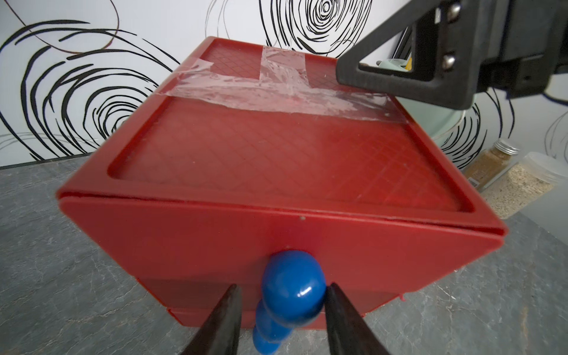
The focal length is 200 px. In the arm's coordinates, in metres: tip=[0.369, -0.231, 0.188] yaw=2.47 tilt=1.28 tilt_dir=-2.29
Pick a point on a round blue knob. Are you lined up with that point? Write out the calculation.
Round blue knob: pixel (293, 286)
Going straight down, the gripper lands at: (282, 291)
Offset right in the picture ≈ 0.002 m
Offset up in the picture ≈ -0.004 m
Picture right, in the arm's axes = (cos(yaw), sin(yaw)) = (cos(2.47), sin(2.47)) = (-0.783, 0.622)
Picture up, in the arm's axes = (-sin(yaw), cos(yaw)) = (-0.622, -0.783)
Move = offset right × picture right + offset up × picture up = 0.002 × (-0.783, 0.622) + (-0.004) × (-0.622, -0.783) = (0.001, 0.004) m
Goal = tip + move = (0.369, -0.231) + (0.001, 0.004) = (0.370, -0.227) m
Length of the move = √(0.001² + 0.004²) = 0.004 m
Lined up (within 0.02 m)? 0.004 < 0.02, so yes
